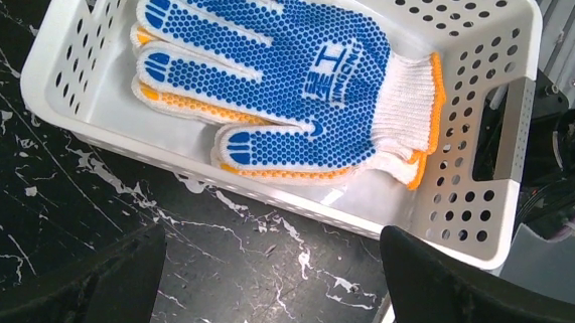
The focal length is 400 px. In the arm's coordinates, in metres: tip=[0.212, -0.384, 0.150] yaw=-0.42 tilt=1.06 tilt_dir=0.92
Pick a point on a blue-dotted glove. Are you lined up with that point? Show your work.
Blue-dotted glove: at (312, 67)
Going straight down, the gripper lands at: (201, 238)
Offset right in the image ≈ 0.069 m
Offset up in the image ≈ 0.121 m
Image right, in the arm's axes = (cos(yaw), sin(yaw)) = (cos(-0.42), sin(-0.42)) = (0.913, -0.408)
Image up, in the arm's axes = (-sin(yaw), cos(yaw)) = (0.408, 0.913)
Move = offset right × image right + offset up × image up = 0.069 × (0.913, -0.408) + 0.121 × (0.408, 0.913) = (0.112, 0.082) m
New position = tip + move = (0.212, -0.384) + (0.112, 0.082) = (0.324, -0.302) m
Distance to move = √(0.112² + 0.082²) = 0.139 m
Lined up (within 0.02 m)? 0.139 ≥ 0.02, so no
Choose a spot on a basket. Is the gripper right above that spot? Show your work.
Basket: at (444, 4)
Going straight down, the gripper lands at: (201, 238)
Offset right in the image ≈ 0.180 m
Offset up in the image ≈ 0.188 m
Image right, in the arm's axes = (cos(yaw), sin(yaw)) = (cos(-0.42), sin(-0.42)) = (0.913, -0.408)
Image up, in the arm's axes = (-sin(yaw), cos(yaw)) = (0.408, 0.913)
Move = offset right × image right + offset up × image up = 0.180 × (0.913, -0.408) + 0.188 × (0.408, 0.913) = (0.241, 0.098) m
New position = tip + move = (0.212, -0.384) + (0.241, 0.098) = (0.453, -0.286) m
Distance to move = √(0.241² + 0.098²) = 0.260 m
Lined up (within 0.02 m)? 0.260 ≥ 0.02, so no
